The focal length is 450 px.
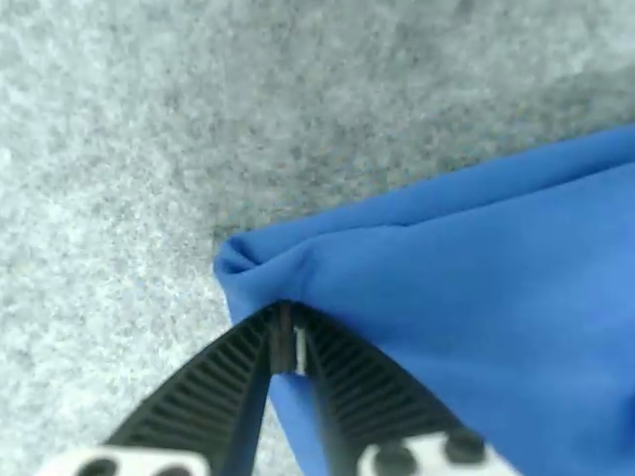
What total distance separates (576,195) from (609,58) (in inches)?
1.25

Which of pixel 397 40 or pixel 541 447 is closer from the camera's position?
pixel 397 40

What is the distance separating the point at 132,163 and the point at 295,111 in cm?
4.2

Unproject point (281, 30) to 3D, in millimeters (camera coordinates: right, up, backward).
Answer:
(-8, 47, -101)

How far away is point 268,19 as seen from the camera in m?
0.100

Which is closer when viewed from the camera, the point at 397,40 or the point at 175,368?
the point at 397,40

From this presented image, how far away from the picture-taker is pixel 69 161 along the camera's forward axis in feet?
0.365

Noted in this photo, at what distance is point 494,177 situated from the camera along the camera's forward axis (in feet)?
0.359

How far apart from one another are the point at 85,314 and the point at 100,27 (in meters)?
0.075

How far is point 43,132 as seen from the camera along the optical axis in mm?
109

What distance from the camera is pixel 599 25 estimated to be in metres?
0.099

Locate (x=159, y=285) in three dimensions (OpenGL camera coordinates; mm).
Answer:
(-43, -13, -122)

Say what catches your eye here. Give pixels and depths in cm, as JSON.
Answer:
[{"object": "blue shirt", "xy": [477, 297], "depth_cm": 11.7}]

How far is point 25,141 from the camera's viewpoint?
0.110 meters

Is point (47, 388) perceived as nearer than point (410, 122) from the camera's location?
No

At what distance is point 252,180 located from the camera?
0.368 ft

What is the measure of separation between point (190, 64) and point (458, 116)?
6.4cm

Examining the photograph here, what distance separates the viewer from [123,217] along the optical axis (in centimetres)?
11.6
